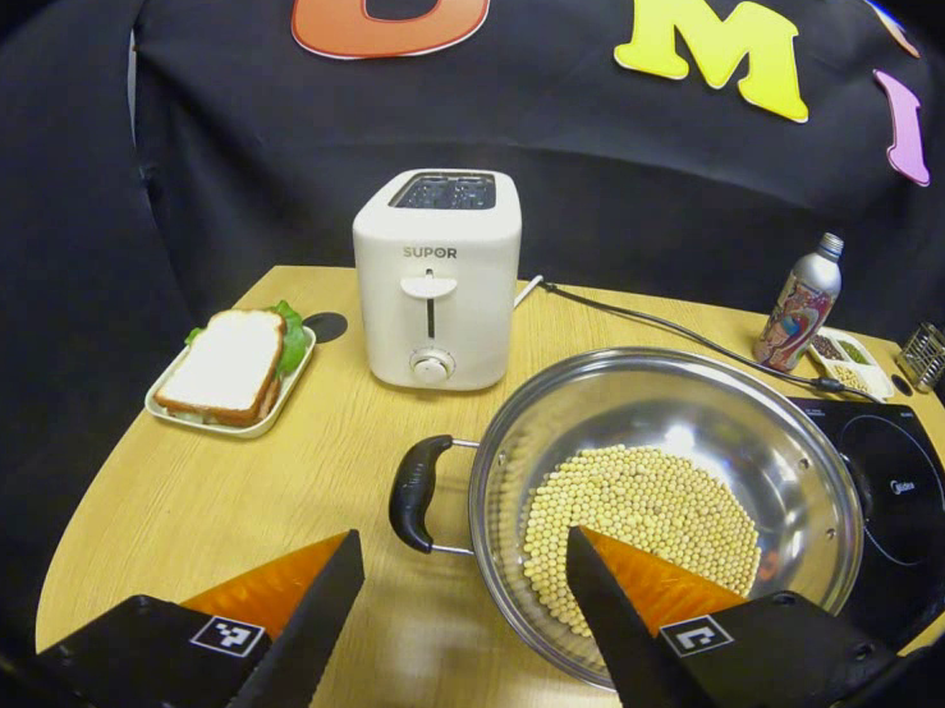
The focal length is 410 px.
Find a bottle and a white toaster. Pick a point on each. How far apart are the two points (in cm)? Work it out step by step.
Bottle: at (810, 293), depth ≈ 31.4 cm
White toaster: at (440, 223), depth ≈ 25.5 cm
Difference in the image plane ≈ 37.4 cm
Depth difference = 31.4 − 25.5 = 5.9 cm
Distance = √(difference in the image plane² + depth difference²) = √(37.4² + 5.9²) = 37.9 cm
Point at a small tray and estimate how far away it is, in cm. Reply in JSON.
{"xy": [287, 389], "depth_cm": 30.5}
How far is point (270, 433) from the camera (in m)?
0.292
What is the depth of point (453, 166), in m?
0.484
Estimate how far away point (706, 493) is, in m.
0.259
